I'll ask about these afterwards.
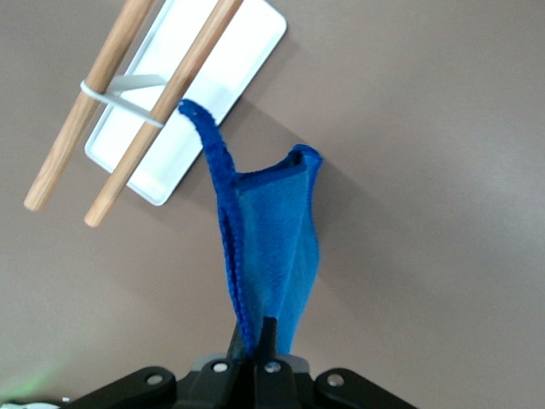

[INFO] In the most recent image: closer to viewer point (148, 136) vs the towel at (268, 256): towel at (268, 256)
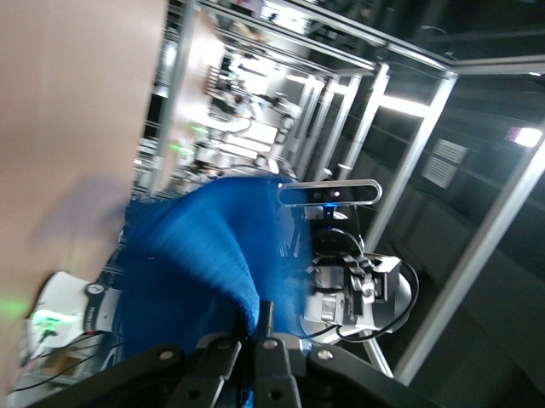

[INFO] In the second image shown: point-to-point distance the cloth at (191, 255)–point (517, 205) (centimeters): 103.9
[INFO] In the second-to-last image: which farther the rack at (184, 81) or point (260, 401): rack at (184, 81)
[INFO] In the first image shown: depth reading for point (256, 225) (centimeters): 17.1
